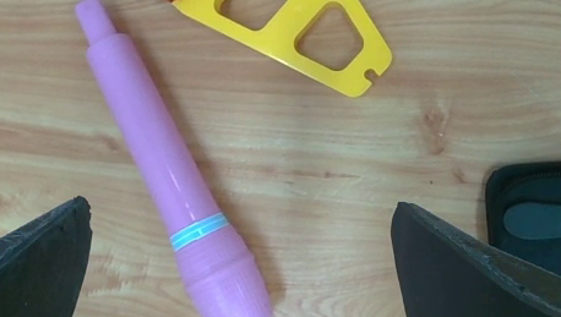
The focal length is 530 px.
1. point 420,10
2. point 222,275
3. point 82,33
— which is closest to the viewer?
point 222,275

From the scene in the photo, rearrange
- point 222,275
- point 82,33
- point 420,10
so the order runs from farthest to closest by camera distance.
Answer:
point 82,33 > point 420,10 > point 222,275

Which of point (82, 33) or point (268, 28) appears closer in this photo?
point (268, 28)

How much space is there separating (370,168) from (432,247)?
0.670 ft

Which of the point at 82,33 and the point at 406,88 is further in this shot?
the point at 82,33

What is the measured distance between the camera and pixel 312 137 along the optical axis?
331 millimetres

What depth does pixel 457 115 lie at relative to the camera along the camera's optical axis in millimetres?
314

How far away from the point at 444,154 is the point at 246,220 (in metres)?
0.126

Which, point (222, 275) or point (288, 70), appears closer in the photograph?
point (222, 275)

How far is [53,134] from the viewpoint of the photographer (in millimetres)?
367

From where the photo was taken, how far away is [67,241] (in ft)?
0.412

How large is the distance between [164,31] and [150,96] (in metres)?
0.053

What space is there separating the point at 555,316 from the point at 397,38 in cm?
26.3

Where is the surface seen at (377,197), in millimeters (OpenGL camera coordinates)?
(58, -23, -323)

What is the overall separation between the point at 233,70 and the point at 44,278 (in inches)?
9.65

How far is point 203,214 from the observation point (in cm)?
31.1

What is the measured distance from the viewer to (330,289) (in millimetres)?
328

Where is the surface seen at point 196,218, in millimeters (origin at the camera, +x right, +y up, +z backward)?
(-50, -35, -309)

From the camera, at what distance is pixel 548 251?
297 mm

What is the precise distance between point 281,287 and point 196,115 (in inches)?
4.82

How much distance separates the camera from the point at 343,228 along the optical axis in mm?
326

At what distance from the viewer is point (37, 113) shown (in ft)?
1.212

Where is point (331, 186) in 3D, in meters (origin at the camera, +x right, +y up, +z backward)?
(0.030, -0.017, -0.328)
